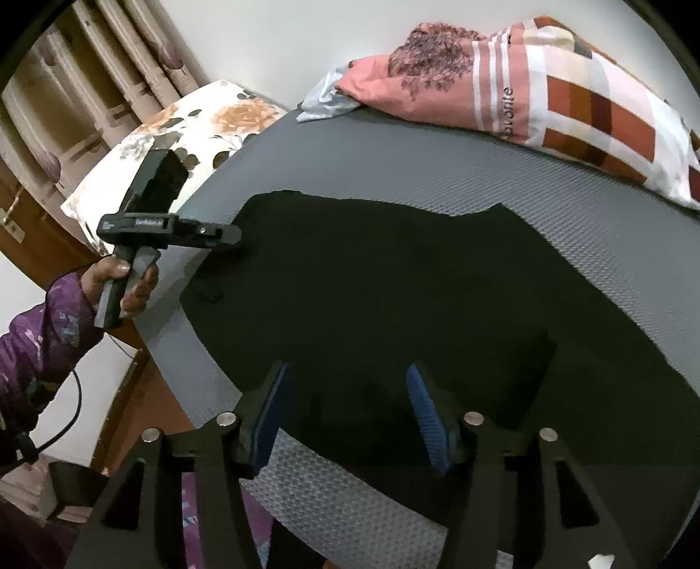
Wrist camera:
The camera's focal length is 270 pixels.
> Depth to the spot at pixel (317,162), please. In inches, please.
14.5 in
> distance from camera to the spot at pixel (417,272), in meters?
0.201 m
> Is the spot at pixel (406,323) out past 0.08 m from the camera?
yes
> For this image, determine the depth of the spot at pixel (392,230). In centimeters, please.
22.3 cm
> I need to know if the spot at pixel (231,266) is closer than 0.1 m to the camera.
no
